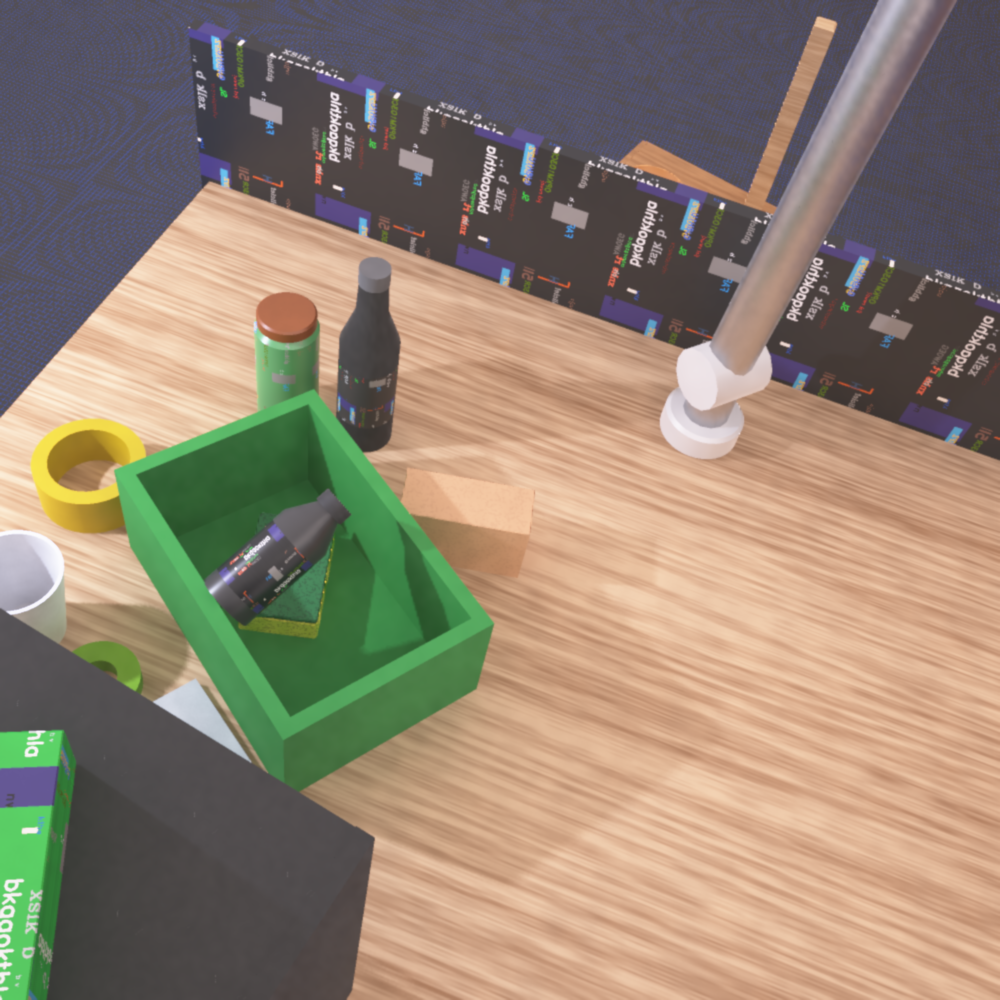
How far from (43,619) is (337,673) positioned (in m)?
0.256

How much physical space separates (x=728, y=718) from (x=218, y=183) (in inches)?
35.46

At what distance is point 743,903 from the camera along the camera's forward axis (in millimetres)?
952

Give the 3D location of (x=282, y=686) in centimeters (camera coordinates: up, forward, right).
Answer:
(-16.8, 100.8, -19.6)

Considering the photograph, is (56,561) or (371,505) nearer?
(56,561)

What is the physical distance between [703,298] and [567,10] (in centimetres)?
257.4

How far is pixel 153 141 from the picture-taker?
2841 millimetres

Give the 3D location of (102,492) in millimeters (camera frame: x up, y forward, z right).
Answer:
(7, 1051, -373)

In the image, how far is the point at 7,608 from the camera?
100.8cm

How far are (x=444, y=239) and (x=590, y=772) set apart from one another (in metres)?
0.673

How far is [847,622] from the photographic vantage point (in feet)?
3.749

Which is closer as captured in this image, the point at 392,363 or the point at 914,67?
the point at 914,67

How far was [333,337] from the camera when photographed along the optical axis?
1279 mm

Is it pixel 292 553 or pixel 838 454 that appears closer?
pixel 292 553

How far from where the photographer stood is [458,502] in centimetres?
106.8

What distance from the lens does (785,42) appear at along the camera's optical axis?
3577 millimetres

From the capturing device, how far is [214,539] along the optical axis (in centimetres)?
109.1
